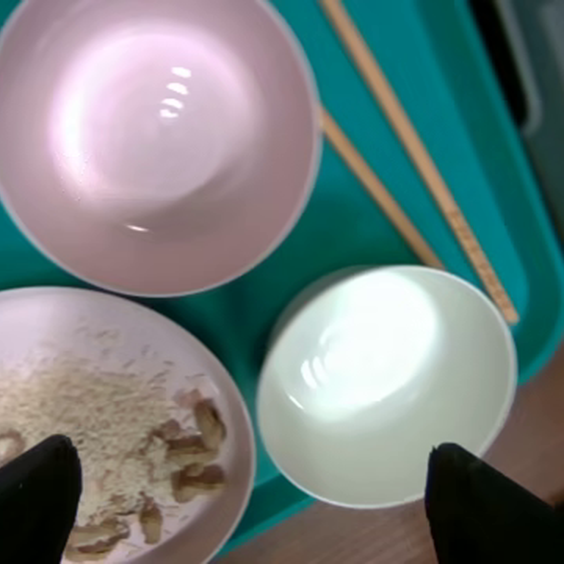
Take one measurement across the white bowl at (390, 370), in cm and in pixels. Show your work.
Real size: about 11.5 cm
Edges: (386, 267), (386, 506)
Size in pixels = 506 - 267 = 239 px
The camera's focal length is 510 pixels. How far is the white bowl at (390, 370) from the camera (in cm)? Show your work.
Depth = focal length * real size / size in pixels = 510 * 11.5 / 239 = 24.5 cm
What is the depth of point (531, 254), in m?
0.257
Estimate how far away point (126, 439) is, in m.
0.255
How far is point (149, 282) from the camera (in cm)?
20.1
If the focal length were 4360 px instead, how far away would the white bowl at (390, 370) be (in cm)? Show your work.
Depth = focal length * real size / size in pixels = 4360 * 11.5 / 239 = 209.8 cm
